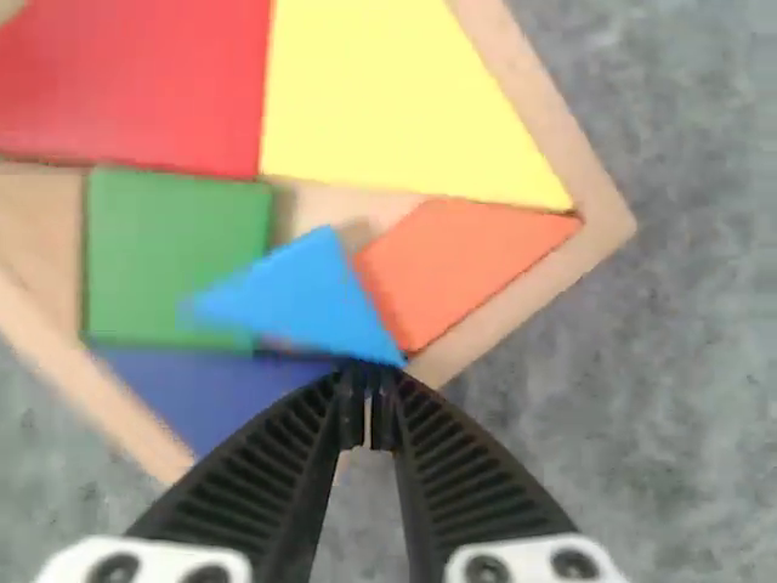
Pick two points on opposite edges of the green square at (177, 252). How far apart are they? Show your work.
Real size ≈ 3.8 cm
Opposite edges: (171, 347), (182, 176)
Size in pixels = √((182 - 171)² + (347 - 176)²) = 171 px
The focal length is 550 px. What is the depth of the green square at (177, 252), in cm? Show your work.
Depth = focal length · real size / size in pixels = 550 · 3.8 / 171 = 12.2 cm
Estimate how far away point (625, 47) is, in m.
0.130
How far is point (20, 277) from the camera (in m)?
0.120
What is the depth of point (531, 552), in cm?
7.5
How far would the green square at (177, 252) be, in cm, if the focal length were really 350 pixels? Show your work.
Depth = focal length · real size / size in pixels = 350 · 3.8 / 171 = 7.8 cm
